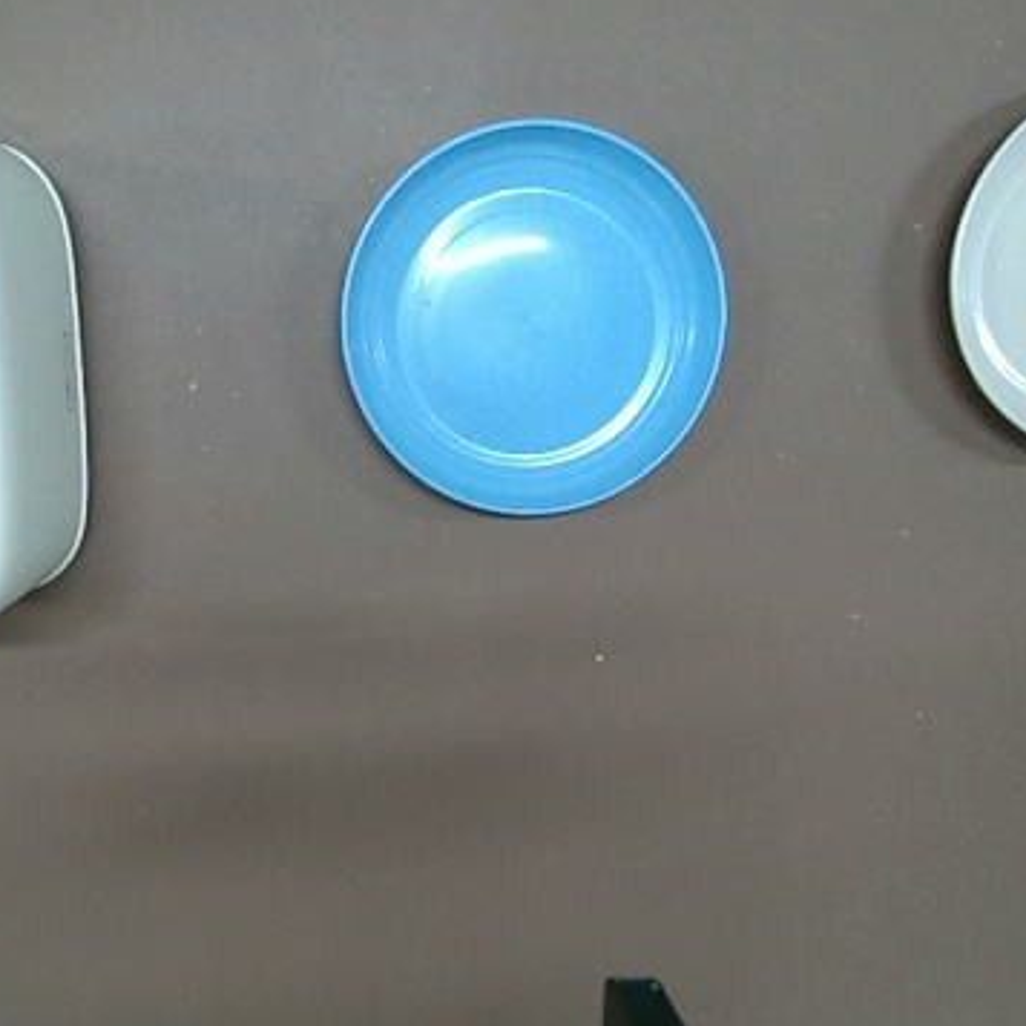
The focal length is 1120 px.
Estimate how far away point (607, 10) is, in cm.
56.1
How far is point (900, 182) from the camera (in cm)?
58.2
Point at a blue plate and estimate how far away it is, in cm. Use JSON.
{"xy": [533, 317], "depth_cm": 58.3}
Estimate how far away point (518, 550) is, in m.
0.616
